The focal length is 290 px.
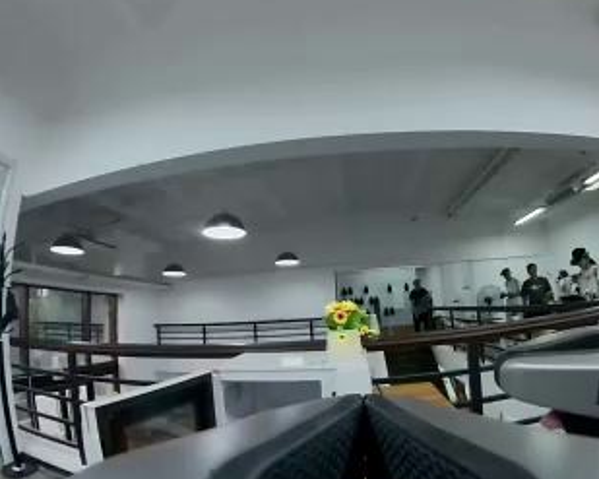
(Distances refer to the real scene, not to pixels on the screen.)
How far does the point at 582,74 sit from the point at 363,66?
1643mm

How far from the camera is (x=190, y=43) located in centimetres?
197.8

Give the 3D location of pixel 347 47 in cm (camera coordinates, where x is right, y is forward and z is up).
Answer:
(26.0, 167.5, 123.2)

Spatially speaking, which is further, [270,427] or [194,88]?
[194,88]

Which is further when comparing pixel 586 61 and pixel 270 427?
pixel 586 61

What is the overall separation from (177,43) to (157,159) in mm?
1007

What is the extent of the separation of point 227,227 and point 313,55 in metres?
2.119

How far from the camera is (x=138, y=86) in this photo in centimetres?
201.3

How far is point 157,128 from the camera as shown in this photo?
1862 mm

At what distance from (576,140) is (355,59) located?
5.055ft

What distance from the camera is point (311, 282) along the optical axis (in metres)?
6.087

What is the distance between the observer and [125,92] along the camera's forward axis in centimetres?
203.8

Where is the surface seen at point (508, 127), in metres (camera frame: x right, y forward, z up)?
(1.192, 1.375, 0.690)

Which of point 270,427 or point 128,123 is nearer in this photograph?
point 270,427

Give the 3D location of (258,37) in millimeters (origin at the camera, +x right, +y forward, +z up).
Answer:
(-330, 1836, 1377)

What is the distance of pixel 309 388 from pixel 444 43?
2.089 metres

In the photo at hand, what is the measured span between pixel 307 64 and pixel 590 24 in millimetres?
2460

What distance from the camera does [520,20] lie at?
1.489 m

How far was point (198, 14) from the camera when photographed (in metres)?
2.039

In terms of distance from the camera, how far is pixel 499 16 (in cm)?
152.0

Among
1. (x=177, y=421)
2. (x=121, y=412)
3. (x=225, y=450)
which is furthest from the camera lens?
(x=177, y=421)

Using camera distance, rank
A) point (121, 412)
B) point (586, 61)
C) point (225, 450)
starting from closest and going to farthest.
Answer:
point (225, 450), point (121, 412), point (586, 61)

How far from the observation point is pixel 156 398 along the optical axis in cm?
55.9
